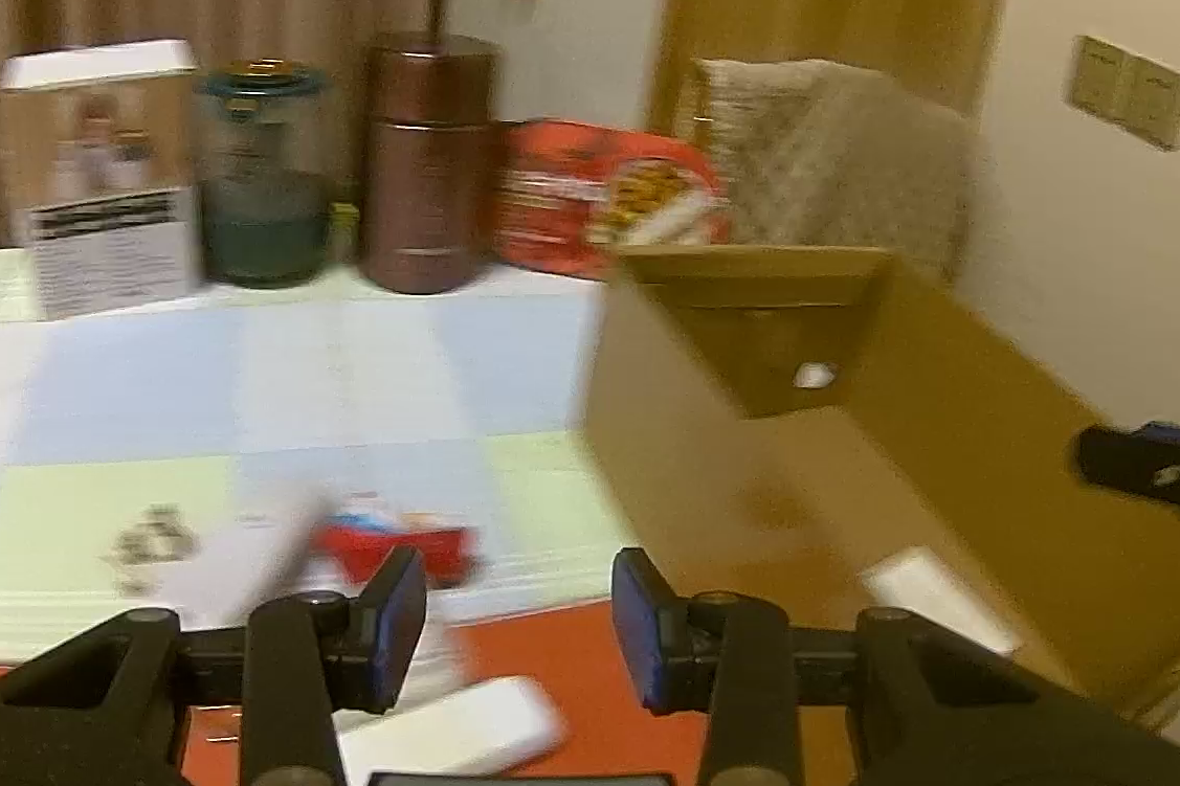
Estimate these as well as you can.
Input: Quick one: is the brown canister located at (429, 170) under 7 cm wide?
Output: No
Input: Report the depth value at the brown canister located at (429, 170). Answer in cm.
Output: Approximately 57 cm
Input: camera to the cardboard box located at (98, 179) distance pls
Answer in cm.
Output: Approximately 48 cm
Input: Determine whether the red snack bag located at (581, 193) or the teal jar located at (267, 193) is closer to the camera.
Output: The teal jar
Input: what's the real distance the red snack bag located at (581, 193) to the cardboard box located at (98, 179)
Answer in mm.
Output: Approximately 384 mm
